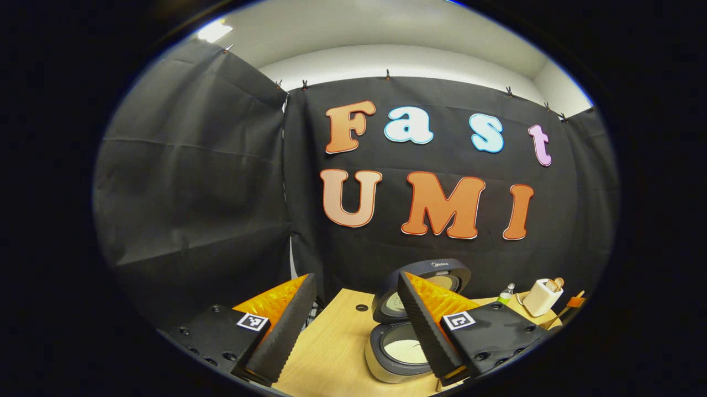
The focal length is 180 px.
Question: please estimate depth for point [293, 182]
I need it in cm.
Answer: 99.3 centimeters

Question: I'd like the distance from the camera to point [304, 255]. I need it in cm.
Answer: 104.6 centimeters

Question: Is point [269, 141] nearer to the point the photo was taken from than point [436, 219]?
Answer: no

Question: How far does point [445, 81] lie from the point of view of this shot? I need it in cm.
Answer: 66.6 centimeters

Question: point [476, 266] further than 30 centimeters from cam
Answer: yes

